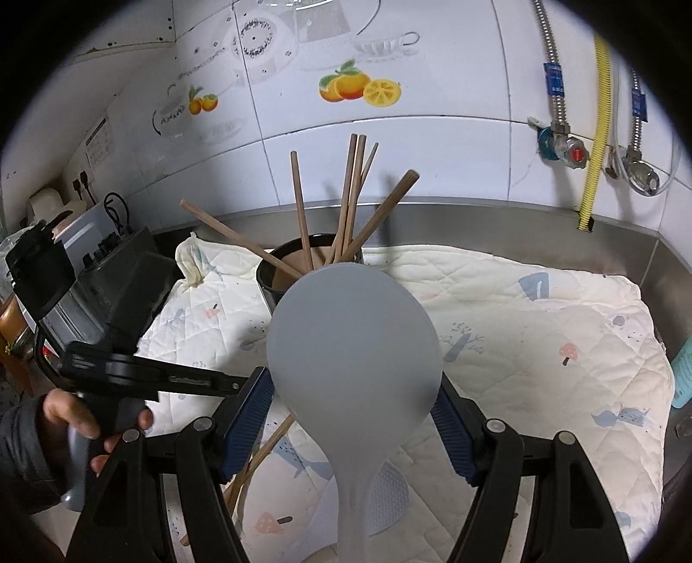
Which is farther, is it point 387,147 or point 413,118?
point 387,147

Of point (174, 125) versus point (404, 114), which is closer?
point (404, 114)

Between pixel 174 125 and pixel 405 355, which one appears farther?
pixel 174 125

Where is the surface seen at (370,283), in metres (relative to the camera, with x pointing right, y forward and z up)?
(0.009, 0.106, 0.006)

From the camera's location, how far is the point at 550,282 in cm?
27.2

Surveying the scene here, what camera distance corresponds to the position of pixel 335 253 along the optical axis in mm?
261

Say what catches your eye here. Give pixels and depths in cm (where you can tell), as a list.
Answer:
- yellow hose (599,130)
- holder (277,277): 26.8 cm
- white rice paddle (352,346): 10.4 cm
- steel backsplash (519,221): 27.6 cm

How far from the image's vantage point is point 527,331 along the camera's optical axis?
0.26 meters

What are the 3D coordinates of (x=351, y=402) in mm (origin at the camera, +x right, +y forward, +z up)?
(2, 101, -41)

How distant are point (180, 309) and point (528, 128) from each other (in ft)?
1.96

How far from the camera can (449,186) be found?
0.30 meters

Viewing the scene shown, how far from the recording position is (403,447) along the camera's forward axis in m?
0.20

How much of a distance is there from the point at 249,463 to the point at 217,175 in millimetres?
416

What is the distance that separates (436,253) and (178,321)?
1.373 feet

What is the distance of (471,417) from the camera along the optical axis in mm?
78

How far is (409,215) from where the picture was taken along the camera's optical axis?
0.32 metres

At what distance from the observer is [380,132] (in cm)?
28.0

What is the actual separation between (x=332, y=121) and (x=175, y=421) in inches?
16.29
